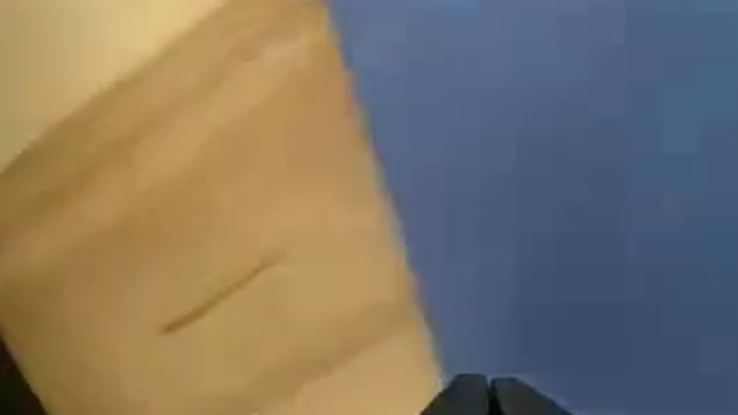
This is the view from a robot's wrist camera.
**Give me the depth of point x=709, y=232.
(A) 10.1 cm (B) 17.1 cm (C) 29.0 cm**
(A) 10.1 cm

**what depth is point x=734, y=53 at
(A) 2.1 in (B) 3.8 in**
(B) 3.8 in

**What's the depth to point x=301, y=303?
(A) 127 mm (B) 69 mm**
(A) 127 mm

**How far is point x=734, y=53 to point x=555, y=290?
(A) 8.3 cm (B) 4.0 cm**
(B) 4.0 cm

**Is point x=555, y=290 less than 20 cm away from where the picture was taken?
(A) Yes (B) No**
(A) Yes

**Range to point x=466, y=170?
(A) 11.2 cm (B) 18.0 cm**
(A) 11.2 cm

